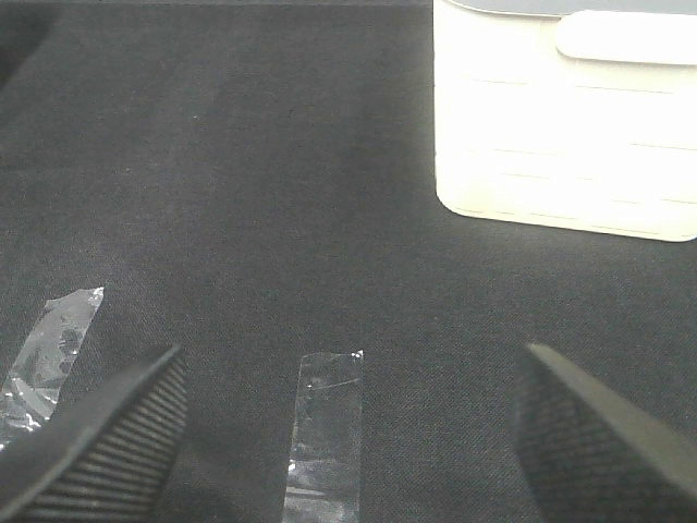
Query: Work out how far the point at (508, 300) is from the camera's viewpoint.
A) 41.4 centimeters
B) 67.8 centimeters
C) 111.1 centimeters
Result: A
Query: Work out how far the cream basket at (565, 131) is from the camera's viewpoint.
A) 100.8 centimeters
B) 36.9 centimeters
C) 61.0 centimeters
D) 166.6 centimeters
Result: B
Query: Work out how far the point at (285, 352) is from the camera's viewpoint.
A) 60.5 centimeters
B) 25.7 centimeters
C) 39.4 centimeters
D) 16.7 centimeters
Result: C
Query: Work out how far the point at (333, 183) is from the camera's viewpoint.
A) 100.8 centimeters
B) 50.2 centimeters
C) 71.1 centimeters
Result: B
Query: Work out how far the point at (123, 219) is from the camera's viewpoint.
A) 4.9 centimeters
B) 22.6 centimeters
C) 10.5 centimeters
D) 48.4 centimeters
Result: D
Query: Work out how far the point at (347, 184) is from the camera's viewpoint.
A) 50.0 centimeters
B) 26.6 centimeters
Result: A
